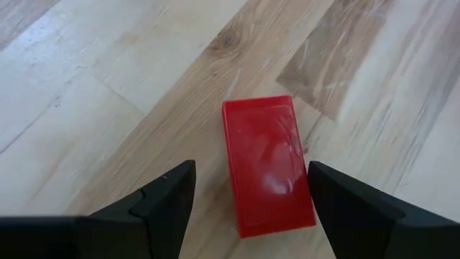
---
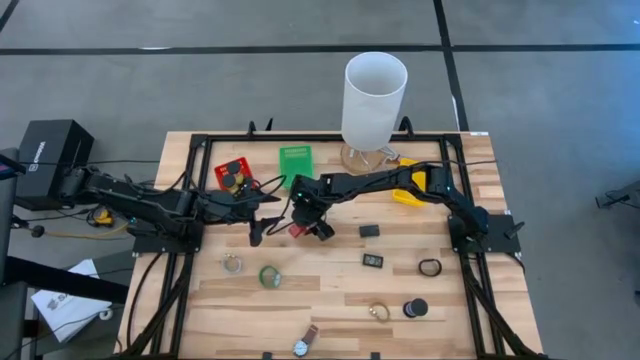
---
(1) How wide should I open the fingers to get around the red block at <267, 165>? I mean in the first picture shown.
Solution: 3.6 centimetres
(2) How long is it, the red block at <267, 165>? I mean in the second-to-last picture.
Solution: 6.2 centimetres
